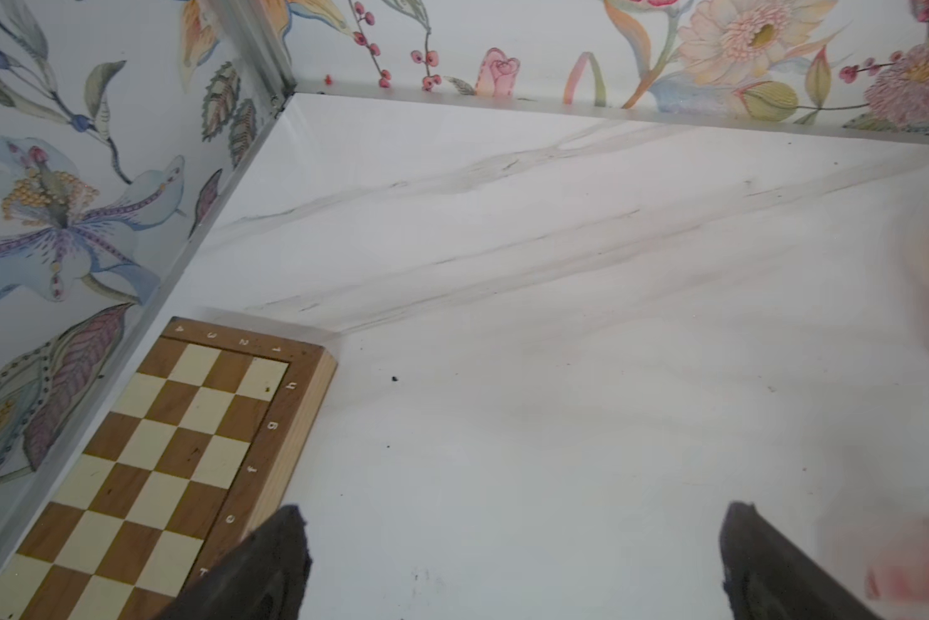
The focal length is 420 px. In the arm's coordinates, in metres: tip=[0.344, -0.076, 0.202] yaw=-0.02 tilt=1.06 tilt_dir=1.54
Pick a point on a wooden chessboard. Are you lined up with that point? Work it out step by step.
Wooden chessboard: at (167, 478)
Where the gripper would land if it went straight down: (514, 568)
Offset right in the picture ≈ -0.211 m
Offset up in the picture ≈ 0.043 m
Picture right, in the arm's axes = (cos(yaw), sin(yaw)) = (cos(-0.02), sin(-0.02)) = (1.000, -0.020)
Picture up, in the arm's axes = (-sin(yaw), cos(yaw)) = (0.020, 1.000)
Move = offset right × picture right + offset up × picture up = -0.211 × (1.000, -0.020) + 0.043 × (0.020, 1.000) = (-0.210, 0.047) m
Target = tip + move = (0.344, -0.076) + (-0.210, 0.047) = (0.134, -0.029) m
Length of the move = √((-0.210)² + 0.047²) = 0.215 m
Lined up (within 0.02 m)? 0.215 ≥ 0.02, so no
